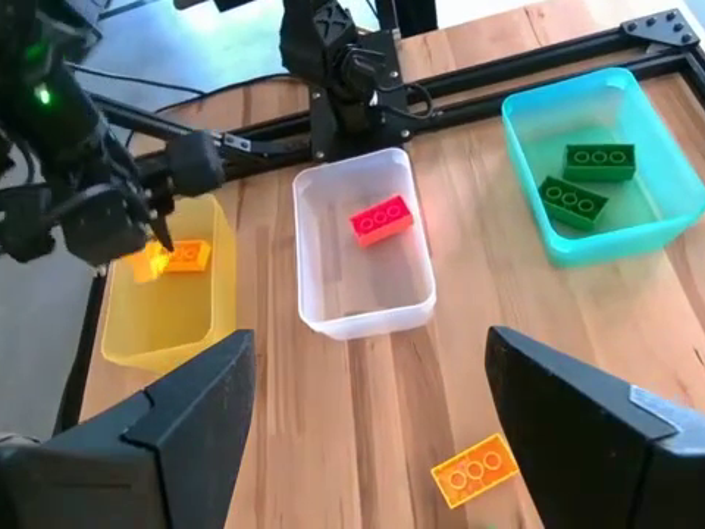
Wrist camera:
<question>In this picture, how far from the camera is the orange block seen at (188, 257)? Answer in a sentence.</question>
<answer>The image puts the orange block seen at (188, 257) at a depth of 555 mm.</answer>
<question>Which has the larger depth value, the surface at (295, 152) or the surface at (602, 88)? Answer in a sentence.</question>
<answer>Of the surface at (295, 152) and the surface at (602, 88), the one sitting further away is the surface at (295, 152).</answer>
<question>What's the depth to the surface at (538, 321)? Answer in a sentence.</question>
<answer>In camera coordinates, the surface at (538, 321) has a depth of 453 mm.</answer>
